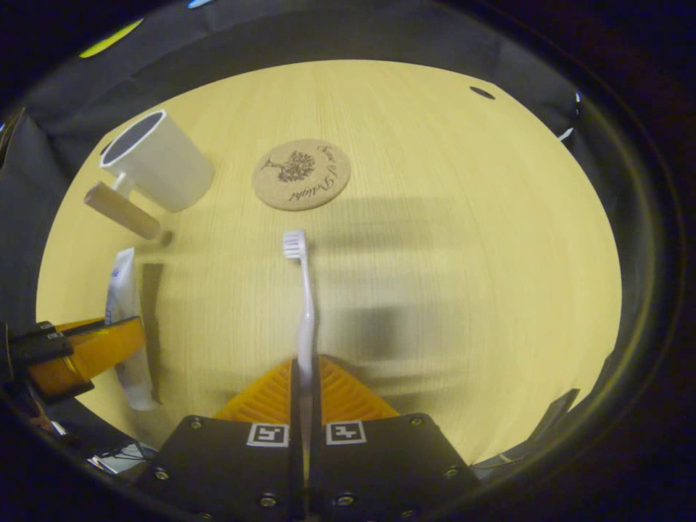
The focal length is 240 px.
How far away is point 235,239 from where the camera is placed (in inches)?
6.58

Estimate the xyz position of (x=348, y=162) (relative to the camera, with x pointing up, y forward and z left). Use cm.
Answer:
(9.6, 18.6, -0.4)

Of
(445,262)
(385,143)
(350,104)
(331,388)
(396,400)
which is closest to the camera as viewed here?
(331,388)

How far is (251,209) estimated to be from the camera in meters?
0.177

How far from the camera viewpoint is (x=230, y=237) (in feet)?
0.551

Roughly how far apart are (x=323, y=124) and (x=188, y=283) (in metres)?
0.233

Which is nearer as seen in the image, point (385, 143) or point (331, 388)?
point (331, 388)

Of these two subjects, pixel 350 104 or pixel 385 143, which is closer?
pixel 385 143

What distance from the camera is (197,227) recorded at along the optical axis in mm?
172

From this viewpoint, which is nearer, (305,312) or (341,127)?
(305,312)

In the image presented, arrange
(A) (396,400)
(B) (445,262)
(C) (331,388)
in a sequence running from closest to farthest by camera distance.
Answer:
(C) (331,388) → (A) (396,400) → (B) (445,262)

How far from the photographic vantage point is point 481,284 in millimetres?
157

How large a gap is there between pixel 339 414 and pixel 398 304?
89 mm

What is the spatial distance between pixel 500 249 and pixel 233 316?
0.720 feet

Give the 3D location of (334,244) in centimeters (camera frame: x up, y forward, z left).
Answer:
(1.3, 16.6, 0.9)

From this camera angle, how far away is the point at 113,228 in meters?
0.178

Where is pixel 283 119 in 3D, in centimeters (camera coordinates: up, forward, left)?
(19.9, 22.9, 6.9)

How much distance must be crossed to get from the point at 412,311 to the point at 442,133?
0.743 ft

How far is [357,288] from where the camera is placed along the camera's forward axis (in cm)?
15.5

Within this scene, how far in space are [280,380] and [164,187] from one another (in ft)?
0.614

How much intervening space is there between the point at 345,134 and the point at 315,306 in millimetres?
196

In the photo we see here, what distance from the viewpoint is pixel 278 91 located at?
0.874 ft

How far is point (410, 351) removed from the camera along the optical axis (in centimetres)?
14.1
